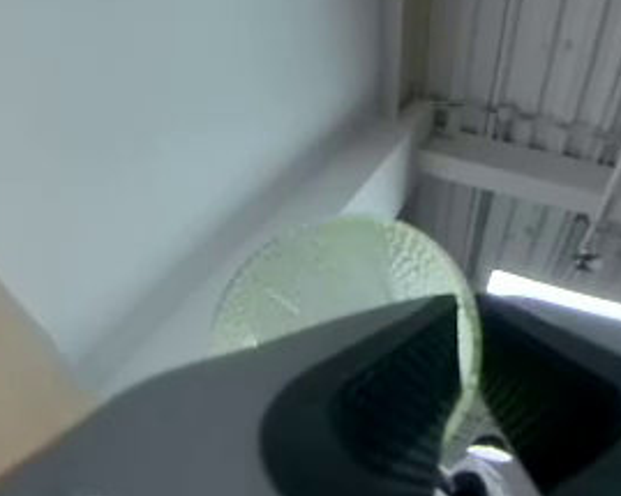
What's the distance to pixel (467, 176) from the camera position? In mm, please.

1796

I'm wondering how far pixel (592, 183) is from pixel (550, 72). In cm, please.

68.3

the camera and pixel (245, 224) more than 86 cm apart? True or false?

true

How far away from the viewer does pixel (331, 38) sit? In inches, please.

47.6

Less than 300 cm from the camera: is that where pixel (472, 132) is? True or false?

true

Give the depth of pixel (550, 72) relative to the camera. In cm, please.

134.4

